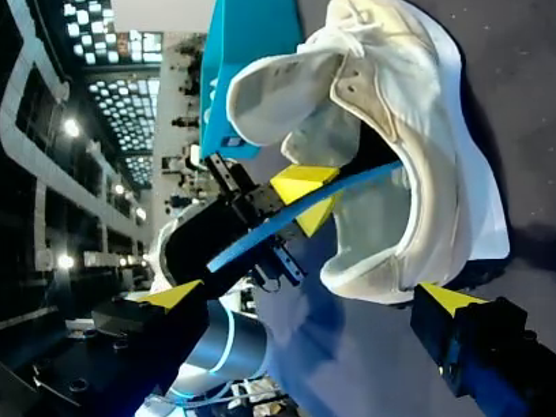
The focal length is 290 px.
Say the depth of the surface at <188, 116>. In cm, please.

Looking through the camera, the surface at <188, 116> is about 717.1 cm away.

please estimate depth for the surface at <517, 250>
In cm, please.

From the viewpoint of this photo, the surface at <517, 250> is 14.1 cm away.

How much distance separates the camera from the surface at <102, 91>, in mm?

The surface at <102, 91> appears at a camera distance of 6270 mm.

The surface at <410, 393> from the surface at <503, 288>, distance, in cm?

As the crow flies, the surface at <410, 393> to the surface at <503, 288> is 17.0 cm.

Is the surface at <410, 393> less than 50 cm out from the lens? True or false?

true

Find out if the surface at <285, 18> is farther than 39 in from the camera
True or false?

false

